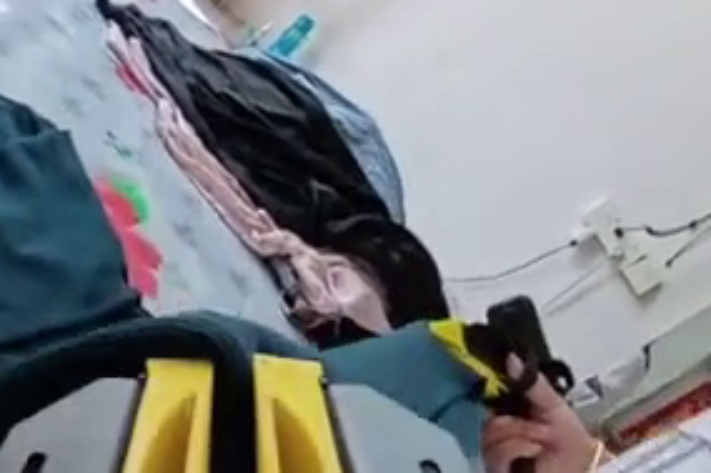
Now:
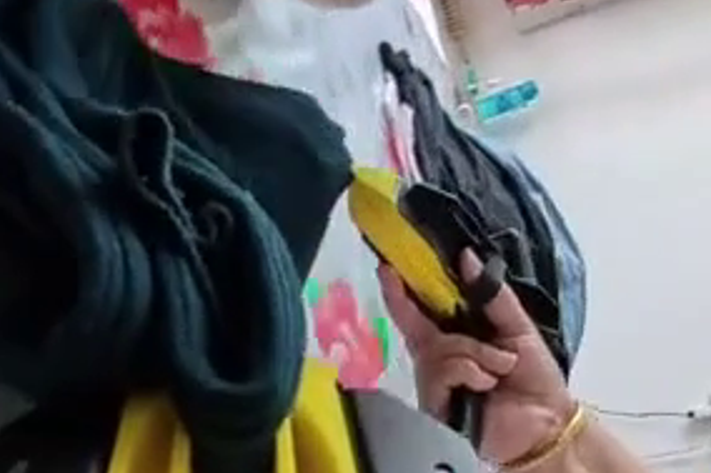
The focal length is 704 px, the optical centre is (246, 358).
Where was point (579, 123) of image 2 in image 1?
[361, 34]
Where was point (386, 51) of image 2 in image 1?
[105, 4]
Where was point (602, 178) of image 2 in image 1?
[399, 72]
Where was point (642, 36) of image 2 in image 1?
out of view
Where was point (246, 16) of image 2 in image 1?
out of view
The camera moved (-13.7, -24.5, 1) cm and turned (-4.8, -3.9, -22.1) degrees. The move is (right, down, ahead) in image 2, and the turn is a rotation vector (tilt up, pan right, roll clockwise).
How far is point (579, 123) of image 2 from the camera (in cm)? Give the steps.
Match in image 1: (361, 34)
Lens distortion: too large to triangulate
Estimated depth ≈ 201.0 cm
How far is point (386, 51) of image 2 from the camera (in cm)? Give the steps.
Match in image 1: (105, 4)
Lens distortion: too large to triangulate
Estimated depth ≈ 104.9 cm
